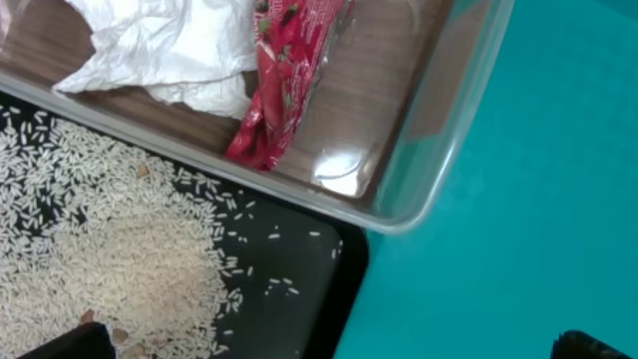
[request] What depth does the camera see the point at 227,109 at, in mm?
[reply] Estimated at 291 mm.
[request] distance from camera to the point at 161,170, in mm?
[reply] The point at 161,170 sits about 293 mm away.
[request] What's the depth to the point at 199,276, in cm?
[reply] The camera is 29.4 cm from the point at 199,276.
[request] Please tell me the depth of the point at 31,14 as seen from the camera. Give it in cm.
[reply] Maybe 29.4 cm.
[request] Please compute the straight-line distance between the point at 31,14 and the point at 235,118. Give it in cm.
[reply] It's about 14.2 cm.
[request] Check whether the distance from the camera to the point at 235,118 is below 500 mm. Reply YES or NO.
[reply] YES
